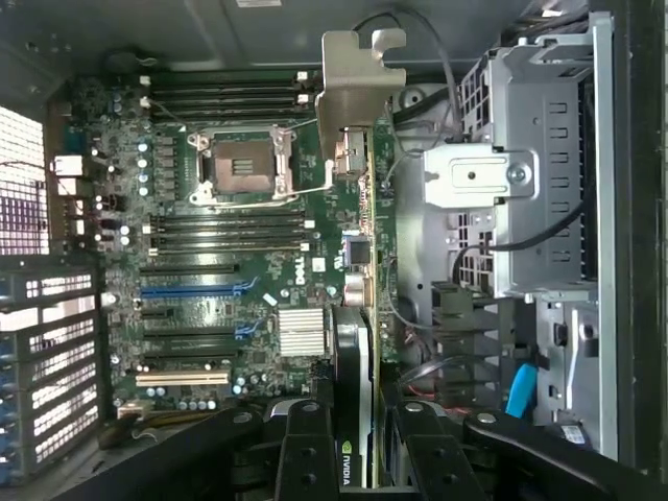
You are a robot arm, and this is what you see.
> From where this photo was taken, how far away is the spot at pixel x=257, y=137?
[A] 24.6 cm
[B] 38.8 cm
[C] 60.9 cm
[B] 38.8 cm
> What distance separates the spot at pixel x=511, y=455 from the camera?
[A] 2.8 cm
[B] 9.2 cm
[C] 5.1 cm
[B] 9.2 cm
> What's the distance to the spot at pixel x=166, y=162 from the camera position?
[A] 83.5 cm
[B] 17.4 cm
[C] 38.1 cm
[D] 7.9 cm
[C] 38.1 cm
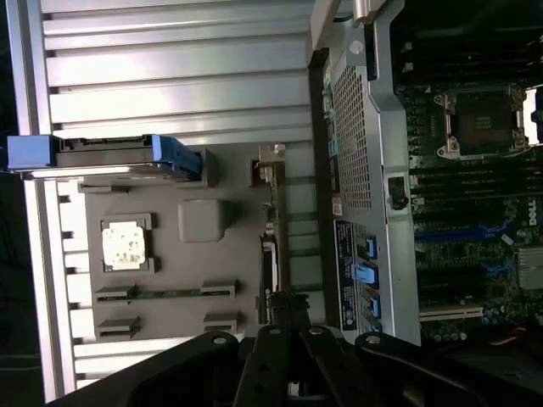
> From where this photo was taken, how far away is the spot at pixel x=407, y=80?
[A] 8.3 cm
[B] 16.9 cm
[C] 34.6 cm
[C] 34.6 cm
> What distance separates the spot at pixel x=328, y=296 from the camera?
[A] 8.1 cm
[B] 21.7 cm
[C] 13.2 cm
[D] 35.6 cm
[D] 35.6 cm
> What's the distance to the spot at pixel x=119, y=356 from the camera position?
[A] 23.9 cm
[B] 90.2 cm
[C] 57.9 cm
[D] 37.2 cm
[D] 37.2 cm
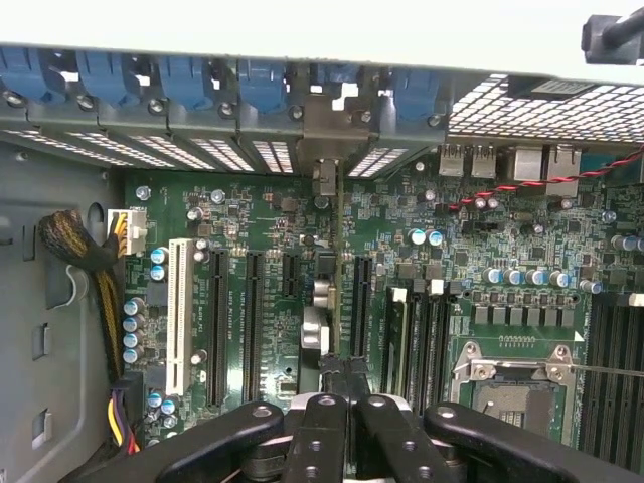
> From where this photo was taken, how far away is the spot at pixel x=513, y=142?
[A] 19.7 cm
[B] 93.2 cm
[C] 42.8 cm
[A] 19.7 cm
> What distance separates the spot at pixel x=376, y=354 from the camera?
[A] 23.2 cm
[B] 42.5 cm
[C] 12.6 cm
[A] 23.2 cm
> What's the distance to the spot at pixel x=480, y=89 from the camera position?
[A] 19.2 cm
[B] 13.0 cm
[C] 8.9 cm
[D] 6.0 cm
[B] 13.0 cm
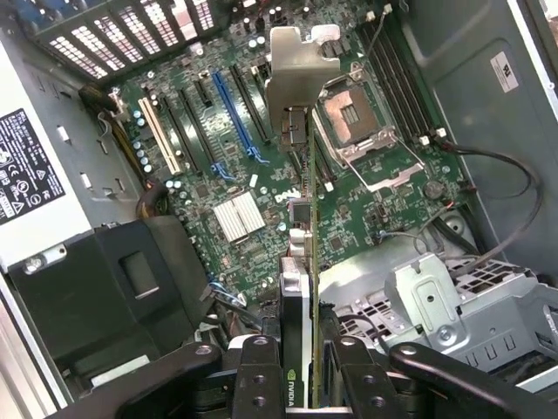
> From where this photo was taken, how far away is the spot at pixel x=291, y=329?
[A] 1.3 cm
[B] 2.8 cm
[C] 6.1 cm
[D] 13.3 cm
[D] 13.3 cm
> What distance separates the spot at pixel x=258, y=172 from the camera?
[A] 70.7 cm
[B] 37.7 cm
[B] 37.7 cm
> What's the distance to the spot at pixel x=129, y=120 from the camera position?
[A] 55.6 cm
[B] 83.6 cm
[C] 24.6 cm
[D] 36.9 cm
[D] 36.9 cm
